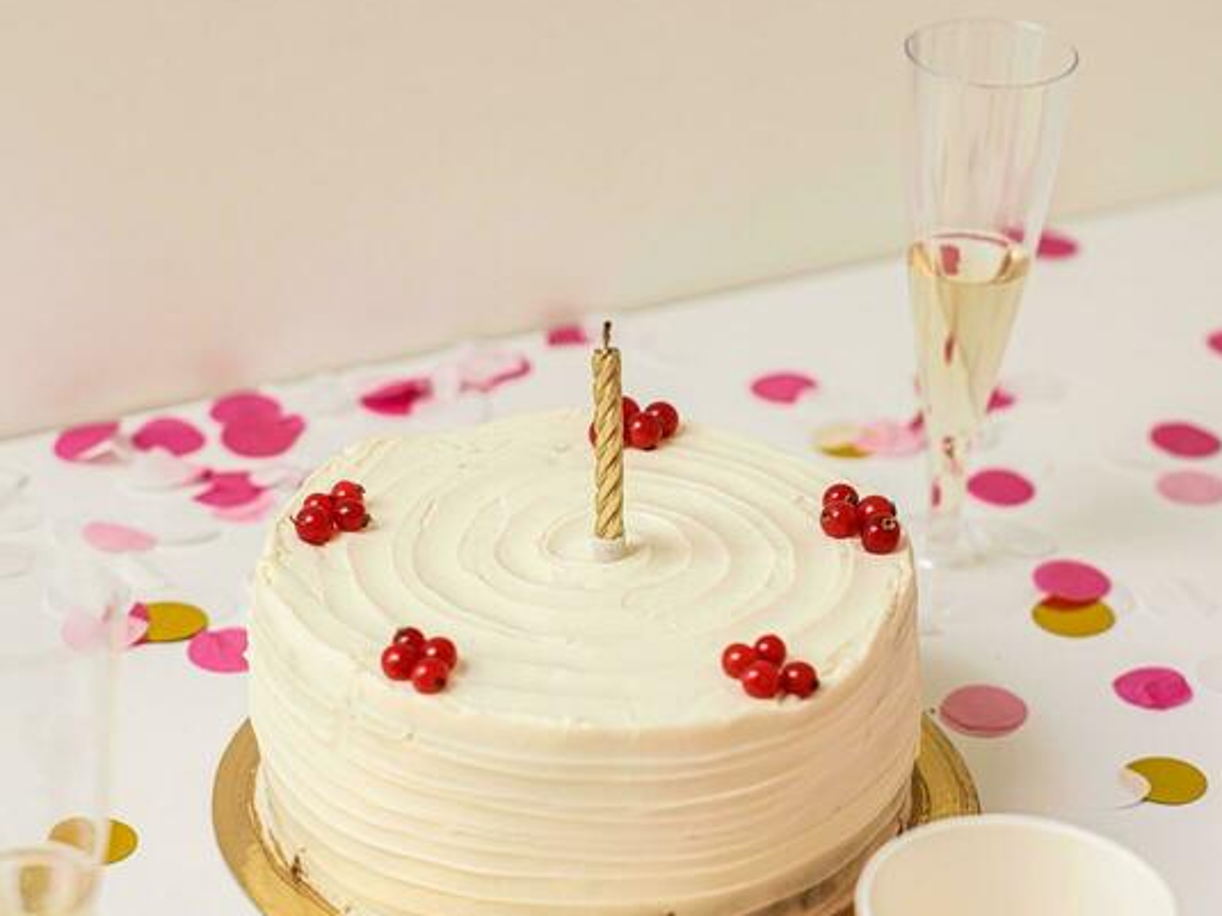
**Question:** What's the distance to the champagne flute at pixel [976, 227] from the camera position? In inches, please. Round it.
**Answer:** Roughly 48 inches

